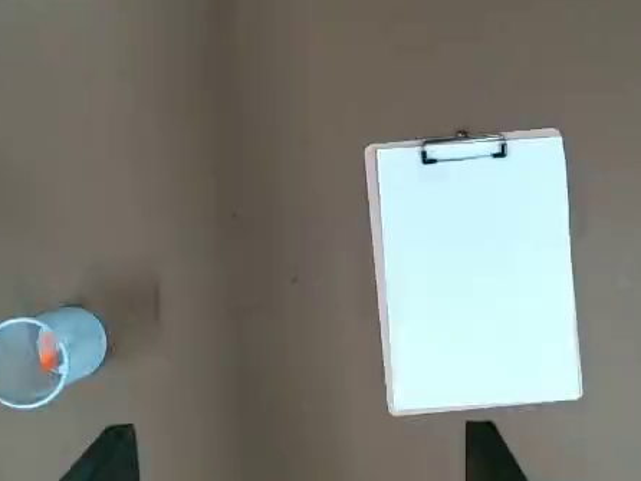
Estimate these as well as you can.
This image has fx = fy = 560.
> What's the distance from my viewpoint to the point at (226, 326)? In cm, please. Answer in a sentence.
Seen from the camera, the point at (226, 326) lies at a depth of 64.1 cm.
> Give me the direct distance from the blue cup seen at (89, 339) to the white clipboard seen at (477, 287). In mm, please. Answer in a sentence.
The distance from the blue cup seen at (89, 339) to the white clipboard seen at (477, 287) is 433 mm.
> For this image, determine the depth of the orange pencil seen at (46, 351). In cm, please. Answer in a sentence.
The orange pencil seen at (46, 351) sits 59.7 cm from the camera.
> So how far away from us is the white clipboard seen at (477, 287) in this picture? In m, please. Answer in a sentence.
The camera is separated from the white clipboard seen at (477, 287) by 0.627 m.
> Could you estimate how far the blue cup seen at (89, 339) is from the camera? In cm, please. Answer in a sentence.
From the lens, the blue cup seen at (89, 339) is about 61.2 cm away.
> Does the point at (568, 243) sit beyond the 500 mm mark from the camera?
Yes.
